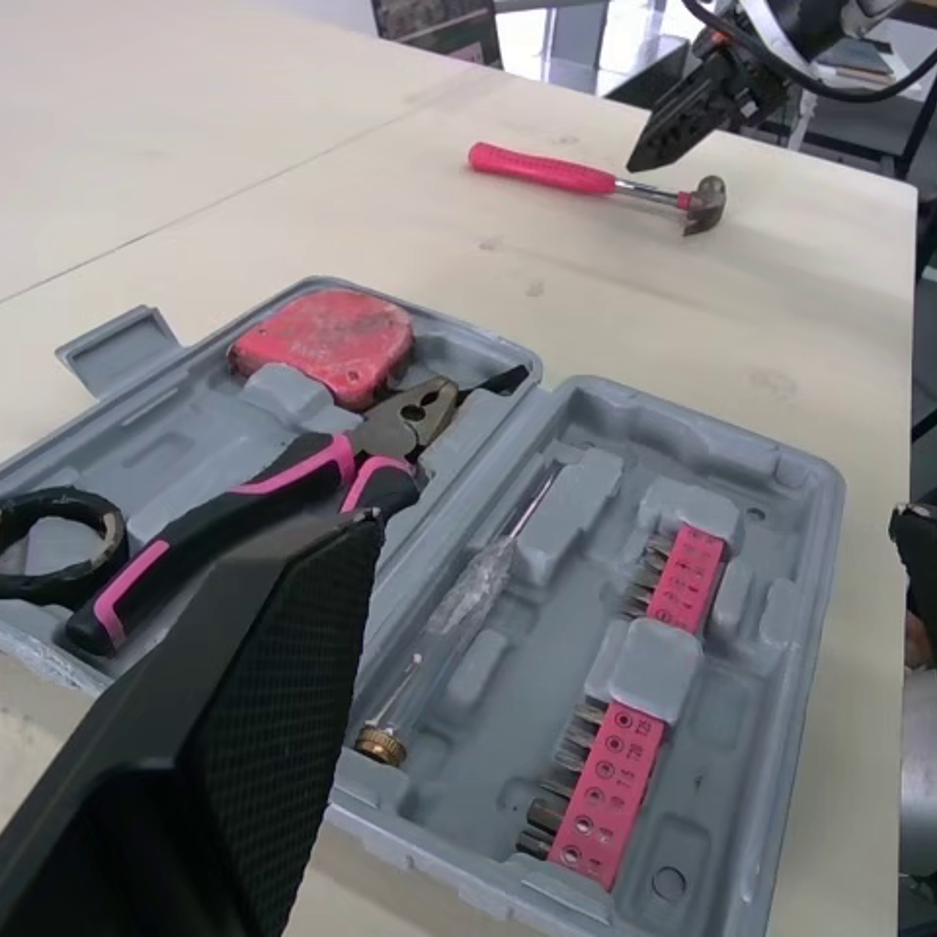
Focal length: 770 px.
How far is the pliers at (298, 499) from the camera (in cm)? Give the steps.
Physical span ≈ 12.8 cm
Edges: (86, 603), (444, 428)
Span in pixels = √((444 - 86)² + (603 - 428)²) = 398 px
Depth = focal length × physical span / span in pixels = 770 × 12.8 / 398 = 24.8 cm
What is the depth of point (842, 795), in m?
0.214
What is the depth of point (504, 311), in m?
0.387
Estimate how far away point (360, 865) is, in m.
0.178
